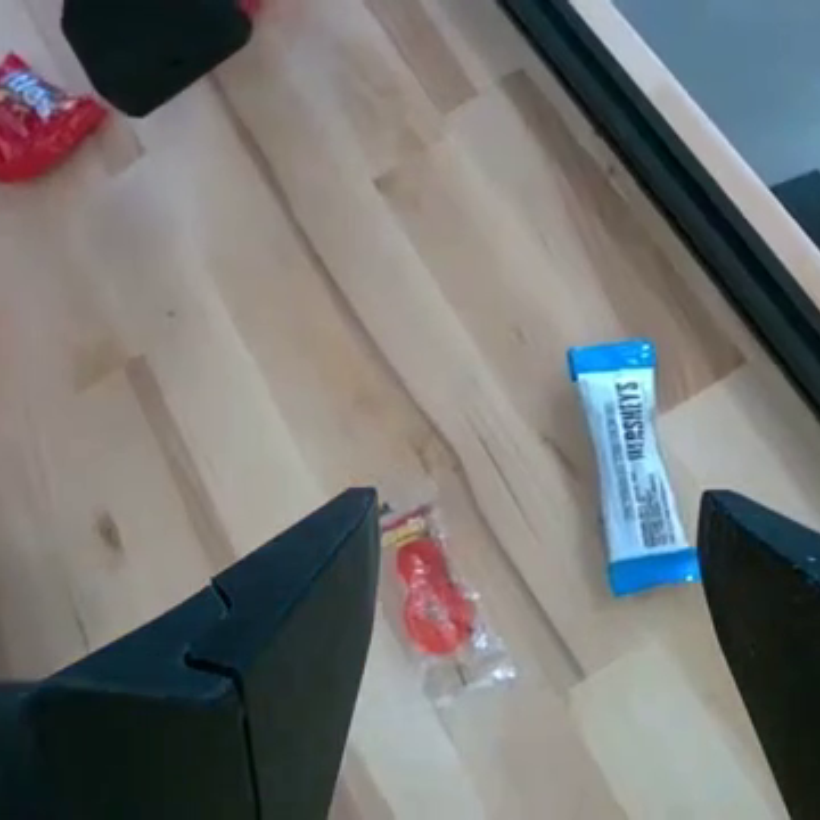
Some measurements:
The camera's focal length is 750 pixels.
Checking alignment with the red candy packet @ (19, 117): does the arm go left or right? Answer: left
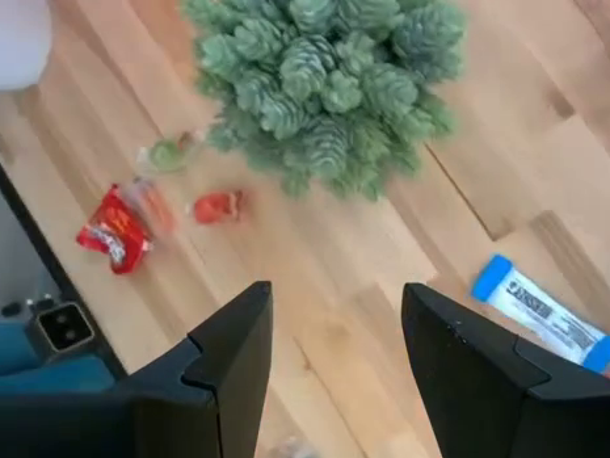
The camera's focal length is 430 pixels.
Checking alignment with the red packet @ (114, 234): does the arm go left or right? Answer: left
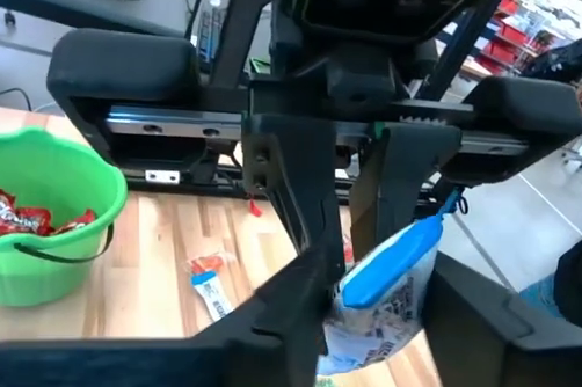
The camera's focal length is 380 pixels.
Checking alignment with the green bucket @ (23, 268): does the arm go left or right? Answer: left
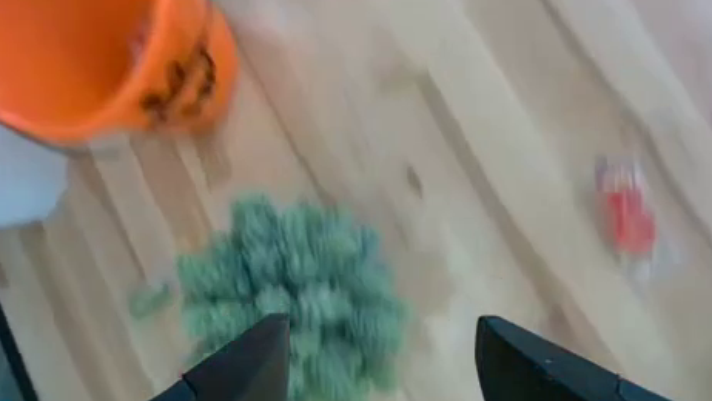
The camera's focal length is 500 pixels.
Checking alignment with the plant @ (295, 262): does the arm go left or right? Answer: left
